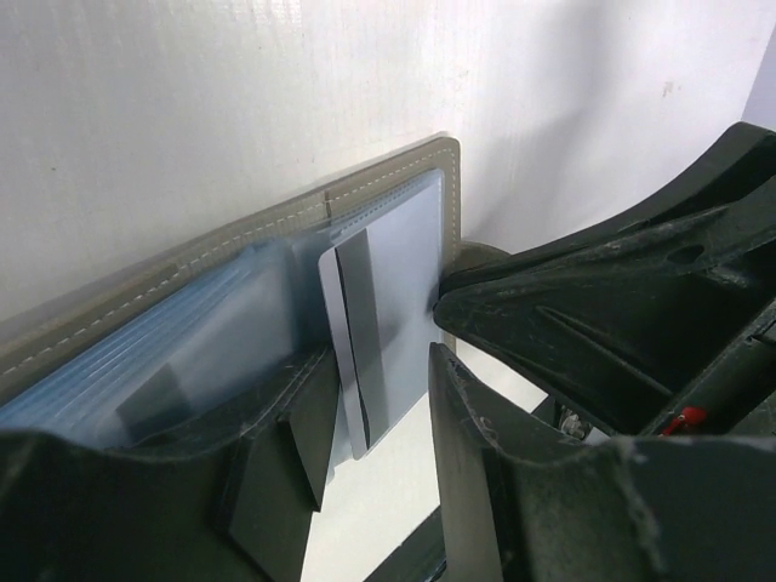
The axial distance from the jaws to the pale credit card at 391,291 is 0.017 metres.
